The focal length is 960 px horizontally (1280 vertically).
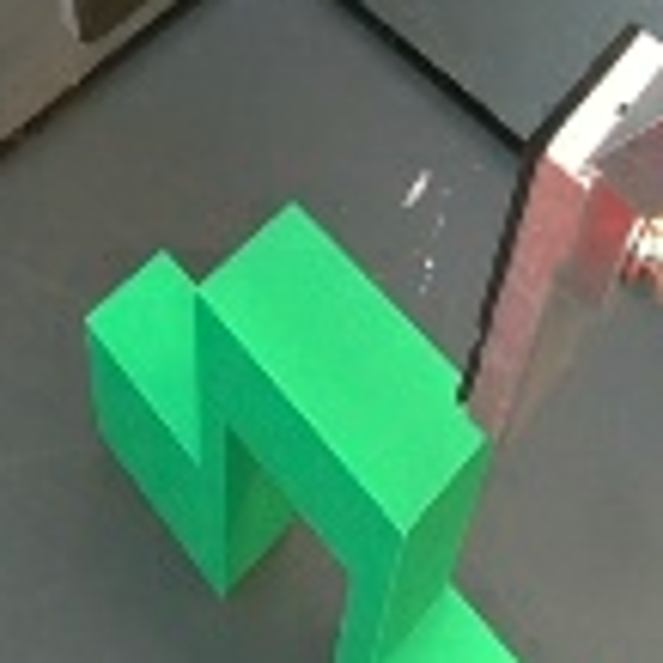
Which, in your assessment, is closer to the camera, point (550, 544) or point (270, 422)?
point (270, 422)

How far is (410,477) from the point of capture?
0.620 feet

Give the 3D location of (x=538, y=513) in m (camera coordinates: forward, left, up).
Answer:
(0.306, -0.064, -0.043)

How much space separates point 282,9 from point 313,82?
36mm

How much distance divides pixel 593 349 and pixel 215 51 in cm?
17.4

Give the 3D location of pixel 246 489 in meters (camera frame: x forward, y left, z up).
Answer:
(0.254, 0.023, -0.032)

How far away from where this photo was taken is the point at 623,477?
31.6 centimetres

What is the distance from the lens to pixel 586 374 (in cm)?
33.4

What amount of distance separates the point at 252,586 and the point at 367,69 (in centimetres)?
18.2

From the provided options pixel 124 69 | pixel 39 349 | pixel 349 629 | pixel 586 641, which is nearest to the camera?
pixel 349 629

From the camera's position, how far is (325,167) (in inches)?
14.48

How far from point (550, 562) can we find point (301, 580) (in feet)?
0.25

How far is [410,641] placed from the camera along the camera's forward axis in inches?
9.16

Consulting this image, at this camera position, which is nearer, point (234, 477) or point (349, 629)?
point (349, 629)

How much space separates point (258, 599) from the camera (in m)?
0.28

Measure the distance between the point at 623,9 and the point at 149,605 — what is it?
22.8 centimetres

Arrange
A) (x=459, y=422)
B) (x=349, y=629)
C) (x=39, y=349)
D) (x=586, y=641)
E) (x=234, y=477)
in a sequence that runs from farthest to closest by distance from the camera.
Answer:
(x=39, y=349) > (x=586, y=641) > (x=234, y=477) > (x=349, y=629) > (x=459, y=422)

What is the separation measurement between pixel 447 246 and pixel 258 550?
121mm

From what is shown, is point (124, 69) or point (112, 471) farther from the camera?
point (124, 69)

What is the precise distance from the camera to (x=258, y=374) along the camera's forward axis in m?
0.20

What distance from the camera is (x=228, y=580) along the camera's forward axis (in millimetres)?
274

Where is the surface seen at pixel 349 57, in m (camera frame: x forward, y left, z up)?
(0.399, -0.007, 0.085)

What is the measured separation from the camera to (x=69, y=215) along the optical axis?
343 millimetres
